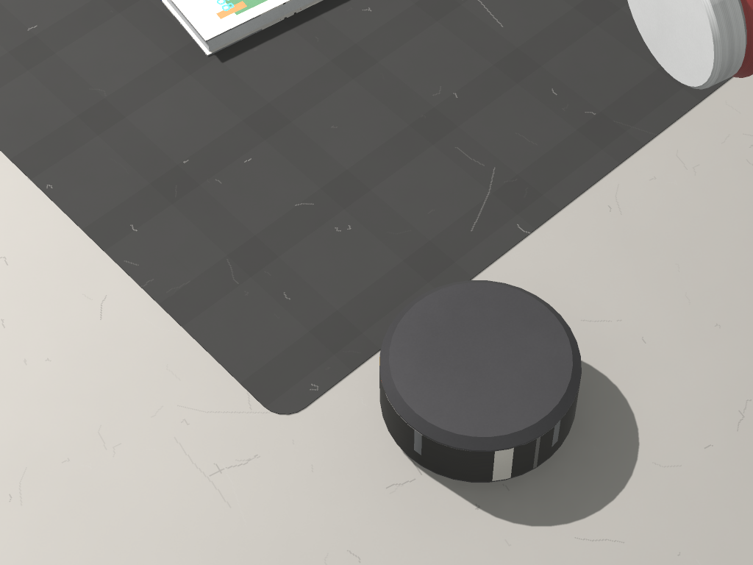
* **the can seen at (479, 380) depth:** 741 millimeters
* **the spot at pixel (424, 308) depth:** 762 millimeters
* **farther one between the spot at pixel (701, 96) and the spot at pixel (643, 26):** the spot at pixel (701, 96)
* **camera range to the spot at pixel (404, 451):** 756 millimeters
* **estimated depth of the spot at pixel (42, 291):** 812 millimeters
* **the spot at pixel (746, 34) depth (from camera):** 676 millimeters
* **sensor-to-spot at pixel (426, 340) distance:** 752 millimeters
